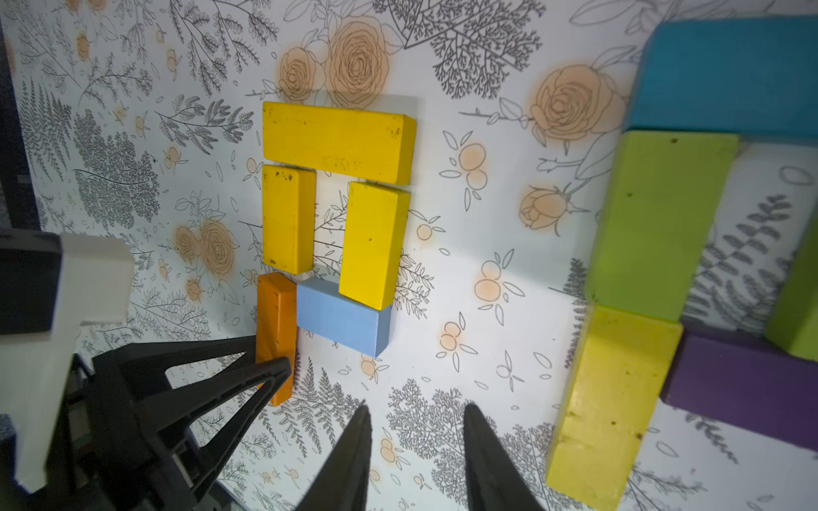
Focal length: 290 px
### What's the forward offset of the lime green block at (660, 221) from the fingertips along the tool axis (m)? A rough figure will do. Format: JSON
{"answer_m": 0.03}

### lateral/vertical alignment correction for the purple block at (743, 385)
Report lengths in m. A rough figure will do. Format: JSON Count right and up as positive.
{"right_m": 0.11, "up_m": 0.01}

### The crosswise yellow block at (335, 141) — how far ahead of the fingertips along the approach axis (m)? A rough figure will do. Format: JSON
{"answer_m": 0.09}

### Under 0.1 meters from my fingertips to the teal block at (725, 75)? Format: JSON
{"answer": false}

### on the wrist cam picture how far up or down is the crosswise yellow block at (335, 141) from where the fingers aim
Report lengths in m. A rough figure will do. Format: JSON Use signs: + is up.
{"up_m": 0.07}

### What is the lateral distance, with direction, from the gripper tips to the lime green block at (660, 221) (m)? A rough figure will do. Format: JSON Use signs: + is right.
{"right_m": 0.09}

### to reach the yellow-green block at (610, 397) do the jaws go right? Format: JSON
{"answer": true}

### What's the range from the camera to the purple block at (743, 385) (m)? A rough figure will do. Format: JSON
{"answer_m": 0.10}

